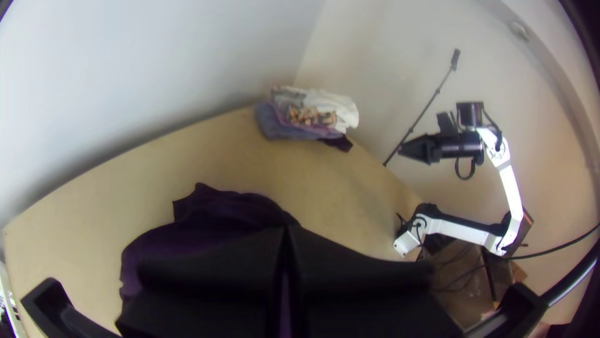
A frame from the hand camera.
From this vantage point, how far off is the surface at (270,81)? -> 102.4 cm
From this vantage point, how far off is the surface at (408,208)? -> 65.7 cm
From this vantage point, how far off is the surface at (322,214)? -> 53.1 cm
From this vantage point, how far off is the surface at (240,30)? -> 67.3 cm
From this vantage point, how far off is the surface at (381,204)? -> 62.6 cm
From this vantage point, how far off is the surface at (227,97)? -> 88.0 cm
